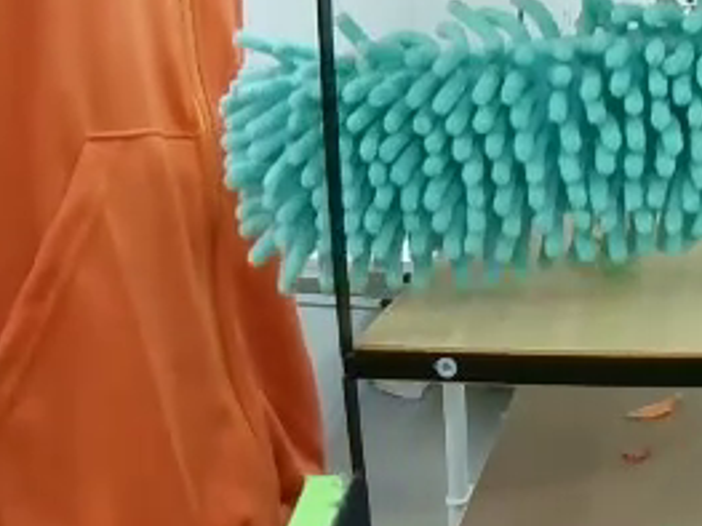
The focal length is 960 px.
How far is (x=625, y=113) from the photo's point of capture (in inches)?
11.40

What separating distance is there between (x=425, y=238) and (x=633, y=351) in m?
0.081

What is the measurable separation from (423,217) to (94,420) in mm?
255

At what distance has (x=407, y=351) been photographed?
34.1cm

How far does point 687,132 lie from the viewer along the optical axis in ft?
0.938

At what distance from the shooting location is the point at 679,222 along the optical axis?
0.968ft

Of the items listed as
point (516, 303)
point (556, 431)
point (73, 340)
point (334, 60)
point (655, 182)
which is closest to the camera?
point (655, 182)

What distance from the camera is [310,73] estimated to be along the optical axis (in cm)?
33.3

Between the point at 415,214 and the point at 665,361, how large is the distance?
98mm

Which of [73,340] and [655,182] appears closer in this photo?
[655,182]

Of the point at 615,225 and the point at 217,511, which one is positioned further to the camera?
the point at 217,511

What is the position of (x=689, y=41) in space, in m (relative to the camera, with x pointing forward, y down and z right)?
(0.282, -0.070, 0.104)

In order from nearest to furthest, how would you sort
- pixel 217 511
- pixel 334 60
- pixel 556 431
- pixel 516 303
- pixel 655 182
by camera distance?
pixel 655 182
pixel 334 60
pixel 516 303
pixel 217 511
pixel 556 431

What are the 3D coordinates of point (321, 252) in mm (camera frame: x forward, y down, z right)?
(343, -4, -11)

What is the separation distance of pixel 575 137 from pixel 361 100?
0.236 ft

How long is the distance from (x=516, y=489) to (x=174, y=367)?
0.685ft

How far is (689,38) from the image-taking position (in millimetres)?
283

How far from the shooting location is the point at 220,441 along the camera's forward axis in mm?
565

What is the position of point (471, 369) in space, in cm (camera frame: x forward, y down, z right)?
(33.4, 3.7, 4.1)

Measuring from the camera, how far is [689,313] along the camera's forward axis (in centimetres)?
34.6

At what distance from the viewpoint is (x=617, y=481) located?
54.3 centimetres

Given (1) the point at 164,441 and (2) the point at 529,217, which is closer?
(2) the point at 529,217

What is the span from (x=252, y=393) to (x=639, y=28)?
1.332 ft
